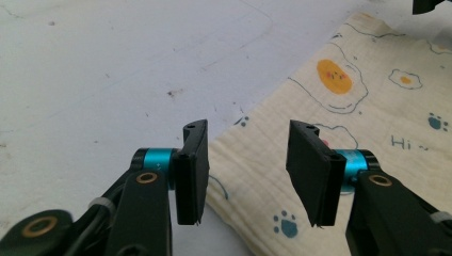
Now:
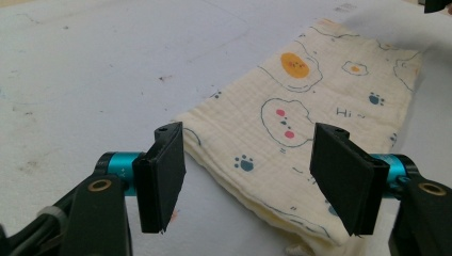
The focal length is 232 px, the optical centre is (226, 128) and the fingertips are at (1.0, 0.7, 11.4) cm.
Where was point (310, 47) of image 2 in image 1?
[349, 51]
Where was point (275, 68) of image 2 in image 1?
[311, 81]
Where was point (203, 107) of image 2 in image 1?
[226, 139]
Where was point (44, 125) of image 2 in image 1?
[21, 163]
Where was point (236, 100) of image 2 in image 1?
[267, 129]
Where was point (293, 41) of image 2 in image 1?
[328, 43]
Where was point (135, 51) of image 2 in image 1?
[137, 55]
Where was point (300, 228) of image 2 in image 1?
out of view
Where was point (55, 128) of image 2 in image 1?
[36, 168]
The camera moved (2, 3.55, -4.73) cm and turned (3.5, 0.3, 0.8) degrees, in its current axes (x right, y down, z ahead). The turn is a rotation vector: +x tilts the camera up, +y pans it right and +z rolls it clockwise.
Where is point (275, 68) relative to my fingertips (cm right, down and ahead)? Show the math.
In image 1: (311, 81)
Lens distortion: small
Without the rotation = (311, 81) rotated by (-3.5, -0.3, -0.8) degrees = (308, 95)
Shift in x = 308 − 275 = 33 px
Pixels from centre = 308 − 226 = 82 px
Depth = (focal length × move right − pixels from centre × move ahead) ÷ shift = (232 × 2 − 82 × (-4.73)) ÷ 33 = (464 − (-387.86)) ÷ 33 = 851.86 ÷ 33 = 25.8 cm
Right of the camera = (x − centre x) × depth ÷ focal length = (275 − 226) × 25.8 ÷ 232 = 5.4 cm
Down from the camera = (y − centre y) × depth ÷ focal length = (68 − 128) × 25.8 ÷ 232 = -6.7 cm
From the fingertips = (right, down, depth) − fingertips = (5.4, -6.7, 25.8) − (1.0, 0.7, 11.4) = (4.4, -7.4, 14.4) cm
Between the fingers? no
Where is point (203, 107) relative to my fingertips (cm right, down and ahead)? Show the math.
In image 1: (226, 139)
Lens distortion: small
Without the rotation = (226, 139) rotated by (-3.5, -0.3, -0.8) degrees = (225, 153)
Shift in y = 153 − 107 = 46 px
Pixels from centre = 153 − 128 = 25 px
Depth = (focal length × move down − pixels from centre × move ahead) ÷ shift = (232 × 3.55 − 25 × (-4.73)) ÷ 46 = (823.6 − (-118.25)) ÷ 46 = 941.85 ÷ 46 = 20.5 cm
Right of the camera = (x − centre x) × depth ÷ focal length = (203 − 226) × 20.5 ÷ 232 = -2.0 cm
Down from the camera = (y − centre y) × depth ÷ focal length = (107 − 128) × 20.5 ÷ 232 = -1.9 cm
From the fingertips = (right, down, depth) − fingertips = (-2.0, -1.9, 20.5) − (1.0, 0.7, 11.4) = (-3.0, -2.6, 9.1) cm
Between the fingers? no
